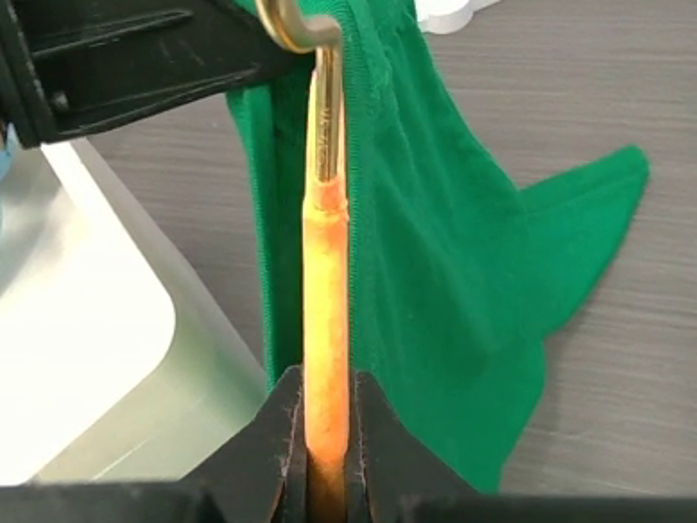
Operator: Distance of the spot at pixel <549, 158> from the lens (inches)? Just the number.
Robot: 24.9
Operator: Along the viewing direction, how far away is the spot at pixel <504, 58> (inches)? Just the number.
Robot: 27.6
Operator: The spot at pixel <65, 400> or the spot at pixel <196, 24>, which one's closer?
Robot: spot at pixel <196, 24>
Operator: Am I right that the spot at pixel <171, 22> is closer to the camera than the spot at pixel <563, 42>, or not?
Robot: Yes.
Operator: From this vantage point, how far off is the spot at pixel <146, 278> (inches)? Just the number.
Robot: 12.3
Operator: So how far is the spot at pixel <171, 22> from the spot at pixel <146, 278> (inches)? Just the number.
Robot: 5.5
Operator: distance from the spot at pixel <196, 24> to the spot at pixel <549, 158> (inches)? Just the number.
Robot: 18.9
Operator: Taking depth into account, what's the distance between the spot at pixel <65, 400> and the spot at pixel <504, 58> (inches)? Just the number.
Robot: 21.3
